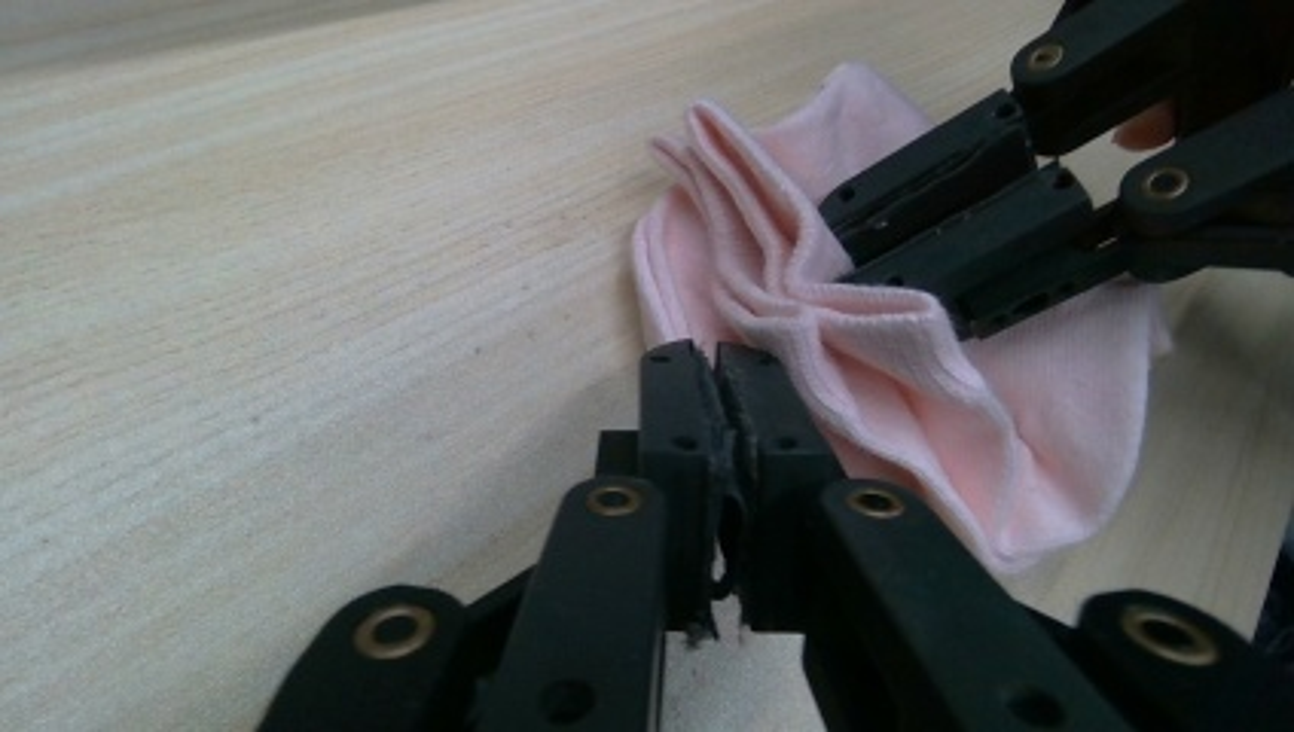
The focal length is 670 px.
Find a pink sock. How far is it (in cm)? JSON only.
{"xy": [917, 379], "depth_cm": 9.9}
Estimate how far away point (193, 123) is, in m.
0.117
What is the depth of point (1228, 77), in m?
0.104
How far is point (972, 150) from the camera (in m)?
0.104
